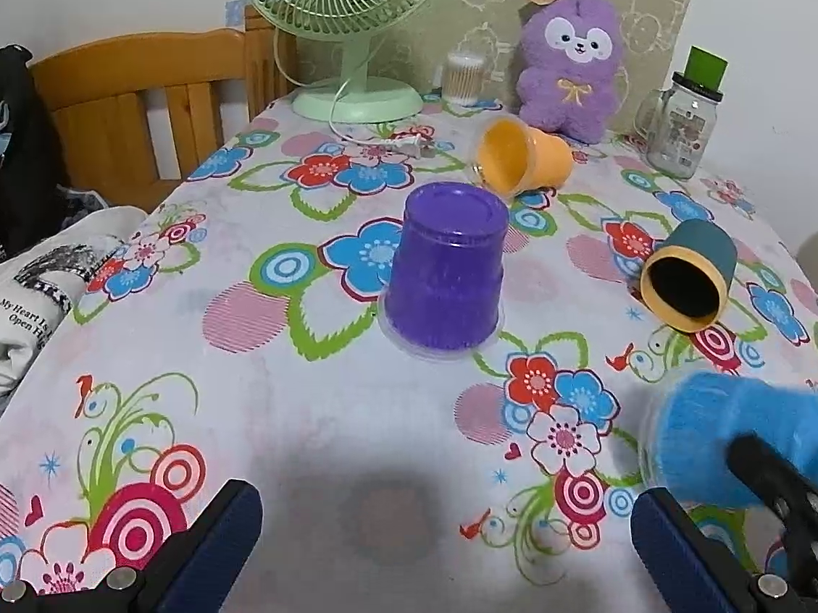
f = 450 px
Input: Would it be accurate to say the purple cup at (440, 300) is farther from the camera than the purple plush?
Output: No.
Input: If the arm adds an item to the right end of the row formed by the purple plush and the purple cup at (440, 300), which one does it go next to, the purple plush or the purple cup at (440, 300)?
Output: The purple plush.
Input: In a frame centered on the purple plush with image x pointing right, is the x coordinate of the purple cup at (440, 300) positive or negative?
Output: Negative.
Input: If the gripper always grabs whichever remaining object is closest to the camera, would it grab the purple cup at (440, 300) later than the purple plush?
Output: No.
